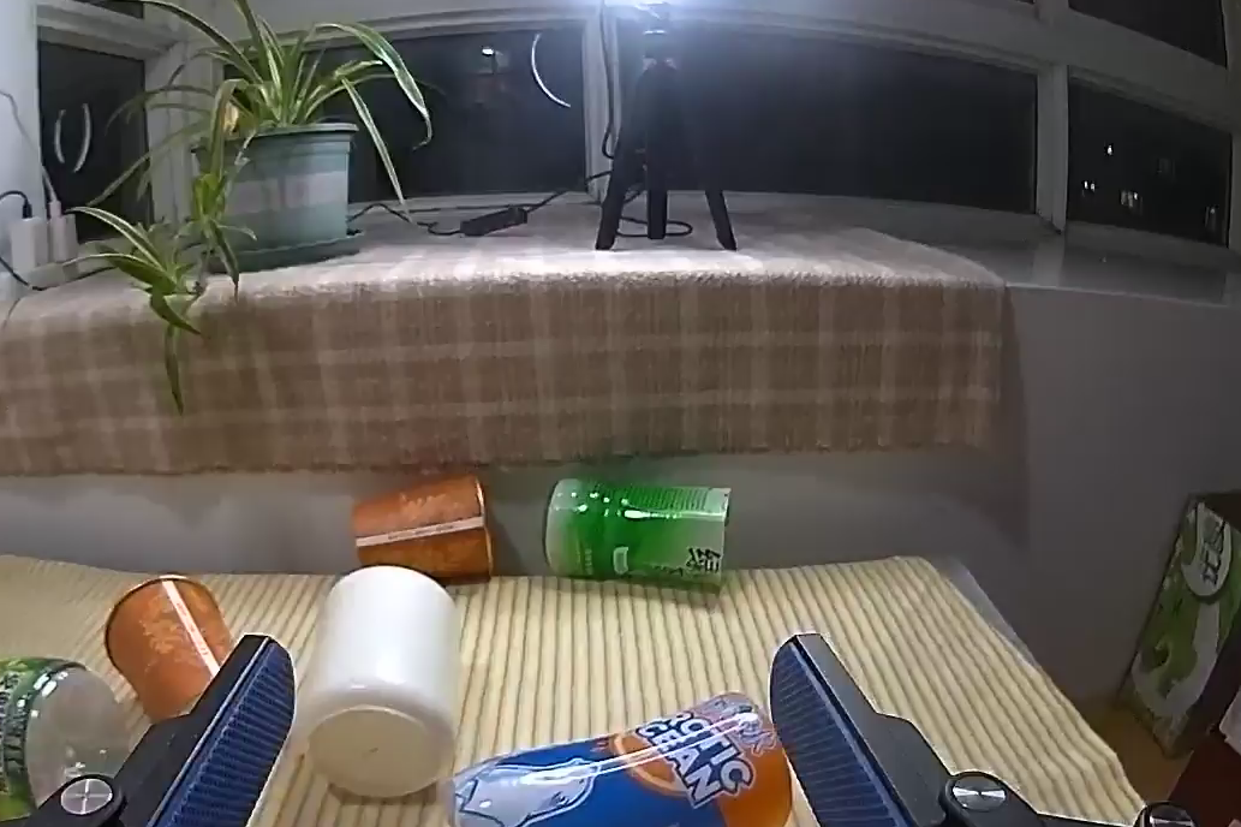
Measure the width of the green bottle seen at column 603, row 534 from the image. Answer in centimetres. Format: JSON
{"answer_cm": 5.9}
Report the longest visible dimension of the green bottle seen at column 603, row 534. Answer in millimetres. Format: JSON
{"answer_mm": 113}
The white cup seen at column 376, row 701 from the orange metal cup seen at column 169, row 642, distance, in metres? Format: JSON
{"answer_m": 0.119}
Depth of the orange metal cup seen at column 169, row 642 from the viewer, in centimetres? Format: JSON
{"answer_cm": 31.9}
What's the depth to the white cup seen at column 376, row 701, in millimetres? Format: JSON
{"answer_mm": 282}
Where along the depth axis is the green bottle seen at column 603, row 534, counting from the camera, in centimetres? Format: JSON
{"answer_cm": 45.8}
